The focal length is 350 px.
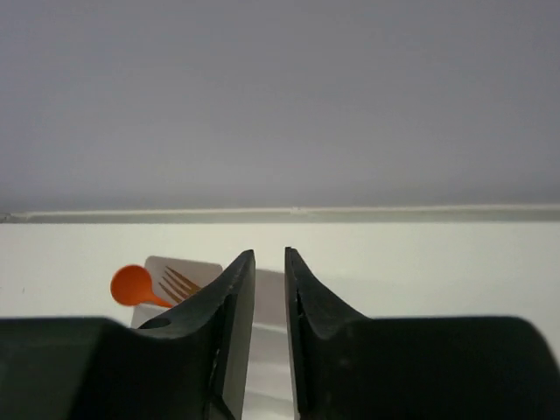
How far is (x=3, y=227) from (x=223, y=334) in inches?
30.15

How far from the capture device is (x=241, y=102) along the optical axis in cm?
42.5

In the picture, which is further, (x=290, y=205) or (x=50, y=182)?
(x=50, y=182)

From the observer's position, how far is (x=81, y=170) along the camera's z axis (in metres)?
0.568

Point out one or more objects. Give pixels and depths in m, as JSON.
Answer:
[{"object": "spoon", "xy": [131, 284], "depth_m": 0.344}, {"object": "fork", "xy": [179, 283], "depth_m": 0.353}]

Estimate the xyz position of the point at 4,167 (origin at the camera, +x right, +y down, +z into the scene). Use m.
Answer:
(-0.476, -0.077, 0.588)

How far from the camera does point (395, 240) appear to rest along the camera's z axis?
48.0cm

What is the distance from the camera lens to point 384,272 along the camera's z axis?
449 millimetres

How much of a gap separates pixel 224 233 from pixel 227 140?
146mm

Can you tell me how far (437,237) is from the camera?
471 mm

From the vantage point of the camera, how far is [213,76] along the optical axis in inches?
15.77

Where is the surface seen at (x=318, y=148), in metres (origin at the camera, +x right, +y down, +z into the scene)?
(0.049, -0.086, 0.465)

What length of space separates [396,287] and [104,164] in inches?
18.68

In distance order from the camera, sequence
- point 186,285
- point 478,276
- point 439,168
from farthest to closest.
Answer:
point 439,168 > point 478,276 > point 186,285

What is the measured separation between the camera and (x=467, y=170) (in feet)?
1.497

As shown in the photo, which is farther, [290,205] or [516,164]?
[290,205]

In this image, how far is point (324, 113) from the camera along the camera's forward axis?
0.421m

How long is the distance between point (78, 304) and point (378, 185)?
46.8 centimetres
